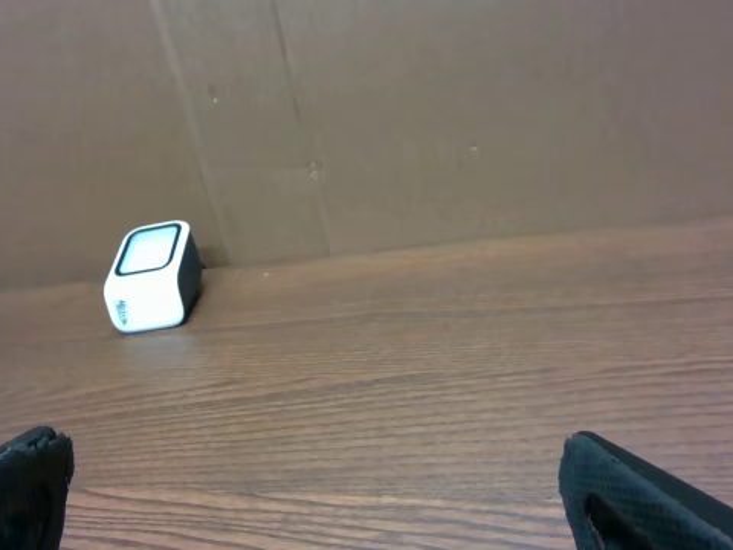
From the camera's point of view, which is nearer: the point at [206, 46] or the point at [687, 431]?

the point at [687, 431]

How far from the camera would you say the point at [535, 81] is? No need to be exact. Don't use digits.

fifty-four centimetres

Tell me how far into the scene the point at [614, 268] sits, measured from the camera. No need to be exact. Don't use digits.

fifty-one centimetres

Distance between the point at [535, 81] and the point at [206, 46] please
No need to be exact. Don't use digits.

thirty-seven centimetres

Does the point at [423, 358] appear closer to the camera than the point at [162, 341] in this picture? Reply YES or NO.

YES

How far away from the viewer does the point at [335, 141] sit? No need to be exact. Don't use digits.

sixty centimetres

